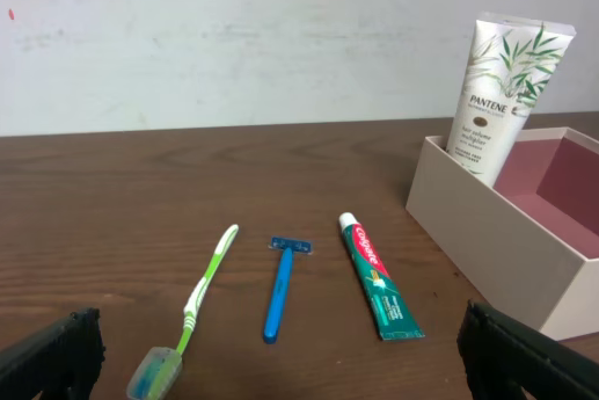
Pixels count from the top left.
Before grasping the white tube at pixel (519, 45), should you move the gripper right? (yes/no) Yes
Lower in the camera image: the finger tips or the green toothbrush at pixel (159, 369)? The green toothbrush at pixel (159, 369)
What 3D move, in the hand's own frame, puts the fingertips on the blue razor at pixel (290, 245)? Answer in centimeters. 1.5 centimeters right, 13.5 centimeters down, 23.5 centimeters forward
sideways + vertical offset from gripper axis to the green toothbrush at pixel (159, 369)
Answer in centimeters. 7.5 centimeters left, 14.1 centimeters down
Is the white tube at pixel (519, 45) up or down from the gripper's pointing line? Up
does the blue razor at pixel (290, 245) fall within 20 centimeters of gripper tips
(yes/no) No
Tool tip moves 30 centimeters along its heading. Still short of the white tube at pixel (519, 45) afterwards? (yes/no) No
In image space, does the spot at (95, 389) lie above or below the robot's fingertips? Below
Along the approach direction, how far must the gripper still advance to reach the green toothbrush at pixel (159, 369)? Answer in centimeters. Roughly 9.9 centimeters
